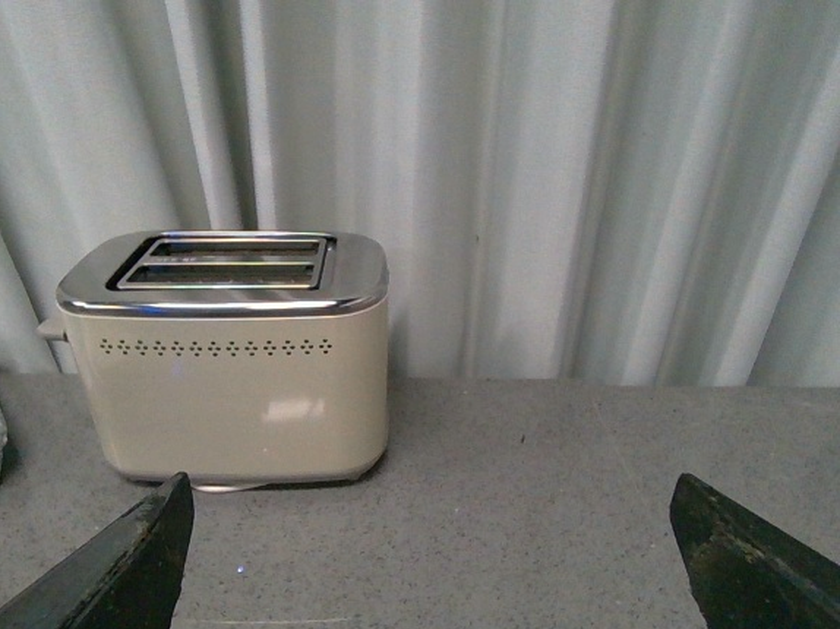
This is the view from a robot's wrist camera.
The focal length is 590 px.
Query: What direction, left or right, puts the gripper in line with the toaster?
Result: left
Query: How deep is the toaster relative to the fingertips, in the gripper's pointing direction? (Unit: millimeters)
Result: 293 mm
